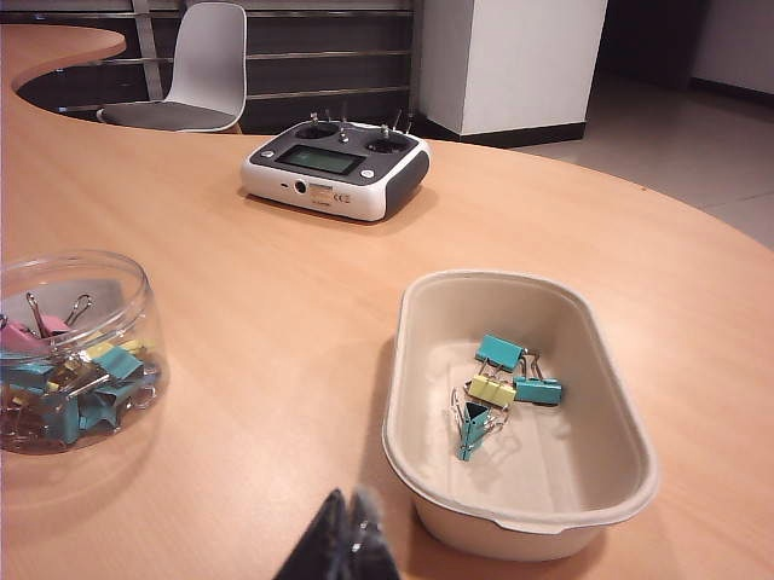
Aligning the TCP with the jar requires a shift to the left.
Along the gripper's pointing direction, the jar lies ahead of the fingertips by 5.7in.
